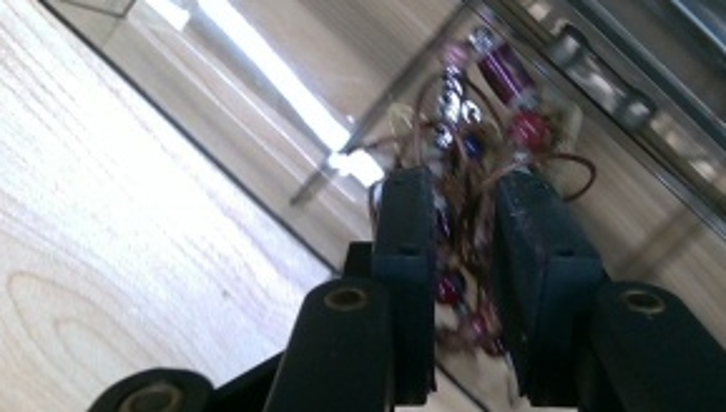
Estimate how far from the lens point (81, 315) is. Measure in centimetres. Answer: 18.9 centimetres
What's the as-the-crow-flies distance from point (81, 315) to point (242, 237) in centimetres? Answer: 6.0 centimetres
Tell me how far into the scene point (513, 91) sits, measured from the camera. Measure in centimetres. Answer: 14.3 centimetres
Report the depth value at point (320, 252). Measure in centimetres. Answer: 17.6 centimetres
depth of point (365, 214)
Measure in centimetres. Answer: 17.4 centimetres
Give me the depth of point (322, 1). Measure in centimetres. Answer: 17.3 centimetres
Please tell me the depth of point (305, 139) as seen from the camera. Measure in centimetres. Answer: 17.6 centimetres
